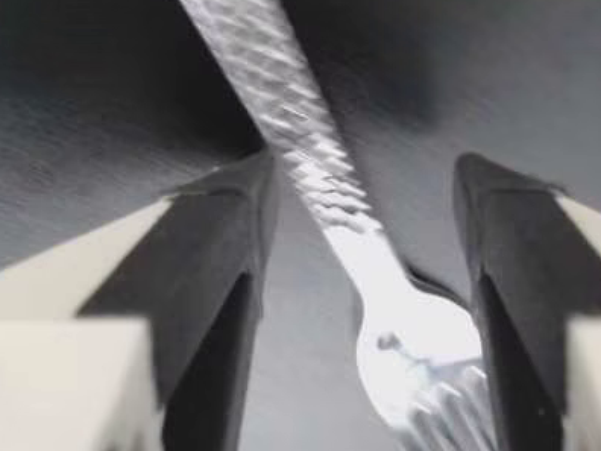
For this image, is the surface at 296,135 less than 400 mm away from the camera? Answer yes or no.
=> Yes.
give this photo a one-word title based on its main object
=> fork
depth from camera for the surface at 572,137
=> The surface at 572,137 appears at a camera distance of 178 mm.
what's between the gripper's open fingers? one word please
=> fork
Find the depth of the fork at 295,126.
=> The estimated depth of the fork at 295,126 from the camera is 167 mm.
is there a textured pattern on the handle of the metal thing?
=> yes, it's textured
